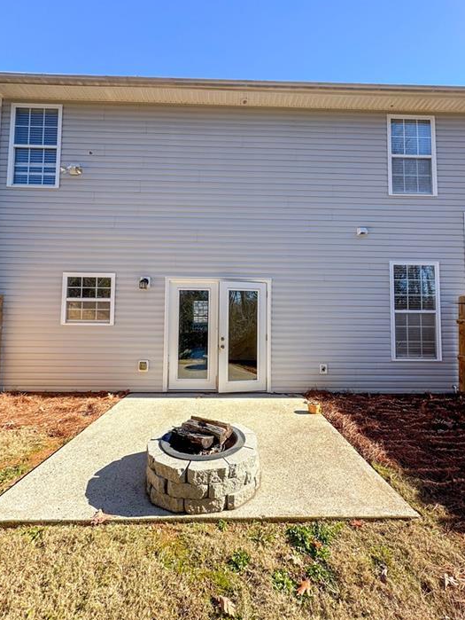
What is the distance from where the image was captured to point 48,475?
309 cm

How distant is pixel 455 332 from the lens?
644cm

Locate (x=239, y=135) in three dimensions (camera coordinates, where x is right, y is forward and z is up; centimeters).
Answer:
(15, 637, 365)

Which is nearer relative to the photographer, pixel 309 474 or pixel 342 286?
pixel 309 474

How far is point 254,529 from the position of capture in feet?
7.79

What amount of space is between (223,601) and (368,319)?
18.6 ft

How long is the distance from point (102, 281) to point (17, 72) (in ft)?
13.4

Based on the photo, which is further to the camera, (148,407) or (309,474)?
(148,407)

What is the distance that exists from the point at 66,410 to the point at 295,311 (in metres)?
4.53

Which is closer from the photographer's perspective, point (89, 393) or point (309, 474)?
point (309, 474)

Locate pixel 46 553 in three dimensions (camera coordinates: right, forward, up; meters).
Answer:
(-1.26, 2.12, -1.65)

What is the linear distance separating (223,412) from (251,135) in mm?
5518

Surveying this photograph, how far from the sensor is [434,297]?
21.3ft

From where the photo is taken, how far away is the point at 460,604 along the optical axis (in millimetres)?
1812

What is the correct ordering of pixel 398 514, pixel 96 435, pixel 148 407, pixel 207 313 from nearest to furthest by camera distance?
pixel 398 514
pixel 96 435
pixel 148 407
pixel 207 313

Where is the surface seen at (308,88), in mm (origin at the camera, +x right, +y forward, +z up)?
(1459, 5811, 4240)

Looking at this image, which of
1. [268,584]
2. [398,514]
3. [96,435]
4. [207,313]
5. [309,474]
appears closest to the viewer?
[268,584]

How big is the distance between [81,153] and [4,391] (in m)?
4.98

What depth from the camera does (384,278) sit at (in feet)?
21.2

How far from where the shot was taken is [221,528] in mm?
2380

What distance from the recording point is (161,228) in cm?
626

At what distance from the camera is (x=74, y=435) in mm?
4098

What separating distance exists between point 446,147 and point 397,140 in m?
1.08
